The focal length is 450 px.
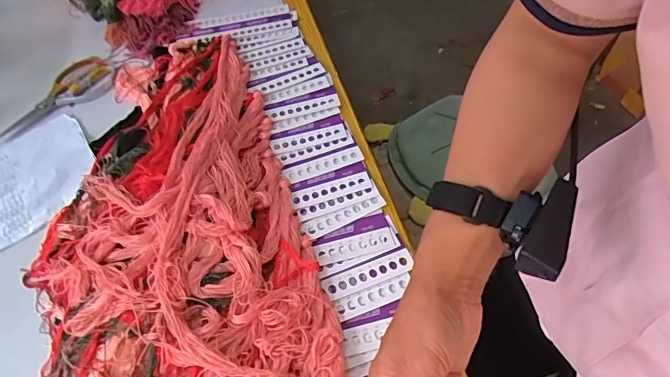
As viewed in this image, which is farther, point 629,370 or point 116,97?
point 116,97

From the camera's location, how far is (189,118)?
68.6cm

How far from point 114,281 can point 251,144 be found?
10.56 inches

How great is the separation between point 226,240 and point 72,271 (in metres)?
0.195

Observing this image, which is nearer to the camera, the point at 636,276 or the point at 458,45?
the point at 636,276

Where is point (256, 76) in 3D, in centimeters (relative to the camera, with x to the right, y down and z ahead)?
(-13.7, -19.4, 78.1)

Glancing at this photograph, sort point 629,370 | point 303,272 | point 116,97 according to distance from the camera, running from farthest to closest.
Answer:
point 116,97, point 303,272, point 629,370

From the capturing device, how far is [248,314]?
499mm

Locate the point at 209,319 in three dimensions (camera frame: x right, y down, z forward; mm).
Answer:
(-140, 146, 499)

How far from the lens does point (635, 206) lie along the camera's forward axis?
1.139 ft

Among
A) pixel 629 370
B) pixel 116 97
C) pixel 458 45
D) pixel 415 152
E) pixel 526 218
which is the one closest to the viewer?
pixel 526 218

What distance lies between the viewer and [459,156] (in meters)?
0.352

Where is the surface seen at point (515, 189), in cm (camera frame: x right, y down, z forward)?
(13.6, 0.1, 33.8)

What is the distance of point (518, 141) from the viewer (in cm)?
34.1

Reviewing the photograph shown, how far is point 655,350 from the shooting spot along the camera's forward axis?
1.119 ft

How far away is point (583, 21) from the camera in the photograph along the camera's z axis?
0.922 ft

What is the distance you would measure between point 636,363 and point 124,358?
49.0 centimetres

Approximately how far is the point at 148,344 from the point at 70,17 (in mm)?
799

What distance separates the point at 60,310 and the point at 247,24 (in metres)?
0.608

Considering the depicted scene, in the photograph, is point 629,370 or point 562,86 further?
point 629,370

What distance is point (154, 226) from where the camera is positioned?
56.7 cm

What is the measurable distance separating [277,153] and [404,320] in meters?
0.406

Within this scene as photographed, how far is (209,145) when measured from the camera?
63.9 centimetres
